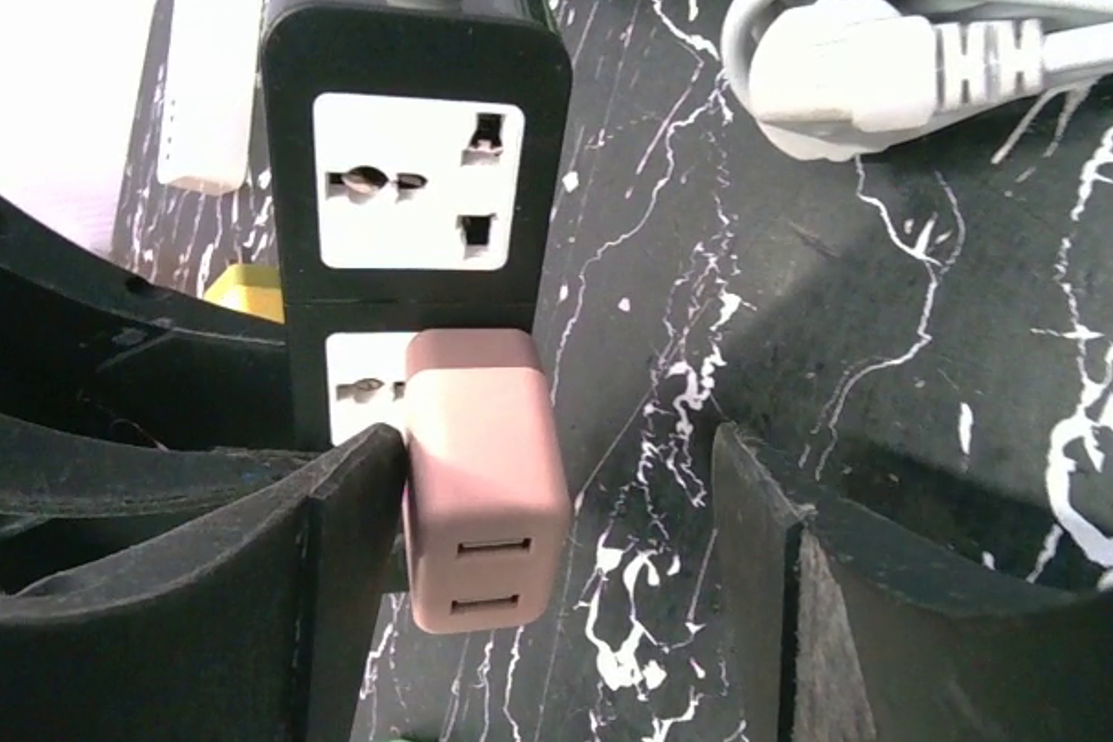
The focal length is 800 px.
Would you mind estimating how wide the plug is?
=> 27 millimeters
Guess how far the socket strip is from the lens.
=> 122 millimeters
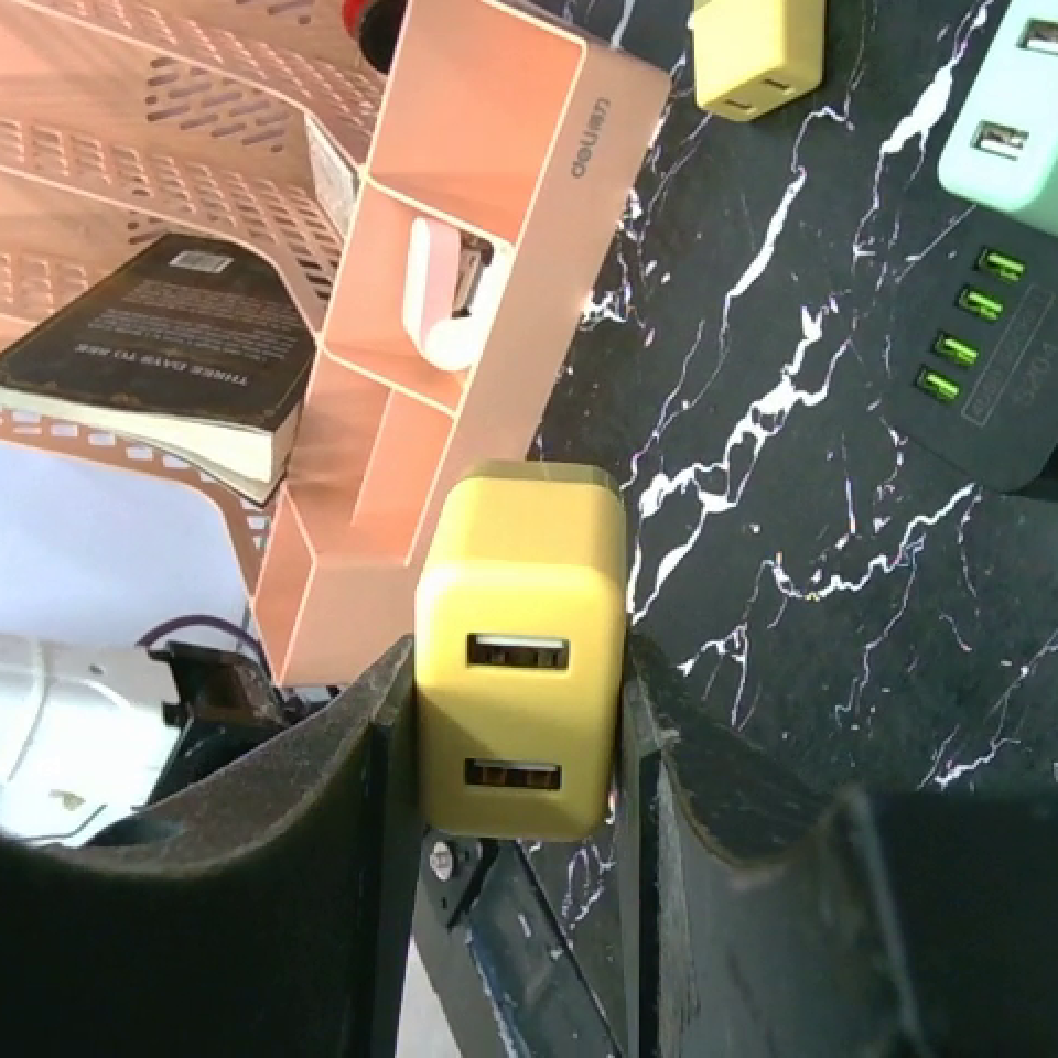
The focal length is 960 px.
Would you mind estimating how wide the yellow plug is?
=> 26 millimeters
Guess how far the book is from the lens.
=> 471 millimeters
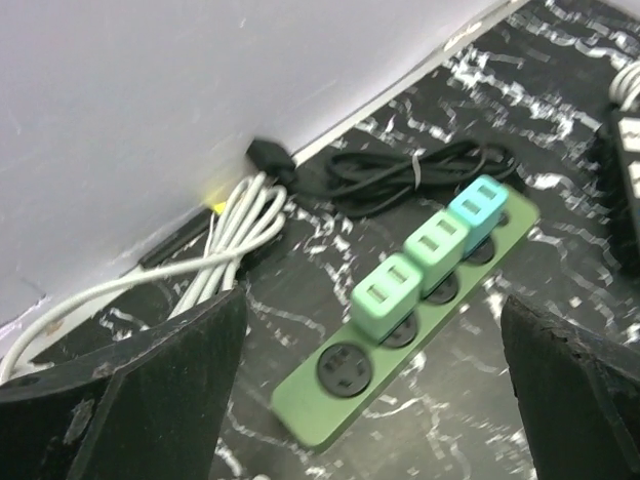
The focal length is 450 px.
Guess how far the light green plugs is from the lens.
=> 260 millimeters
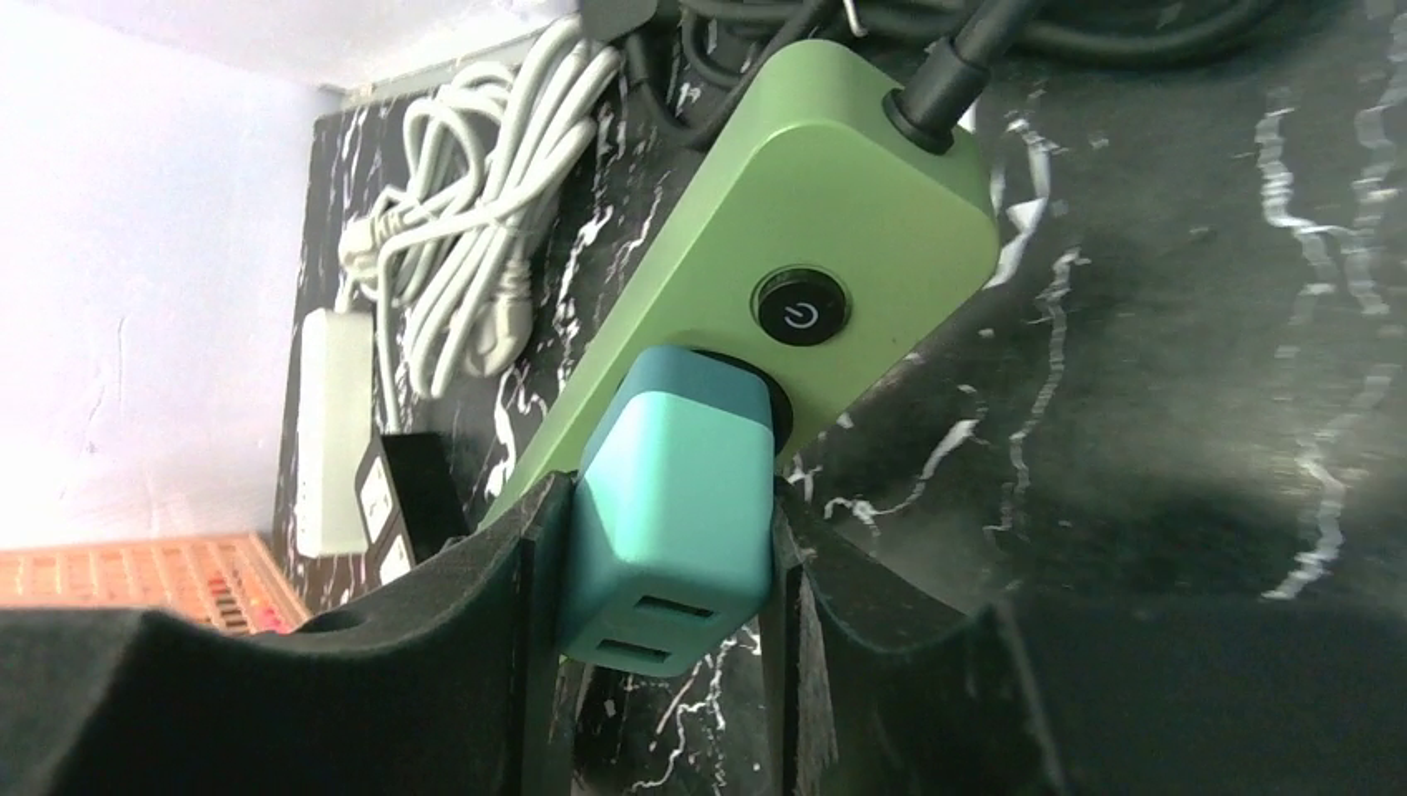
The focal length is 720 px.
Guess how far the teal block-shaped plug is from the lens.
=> 111 millimeters
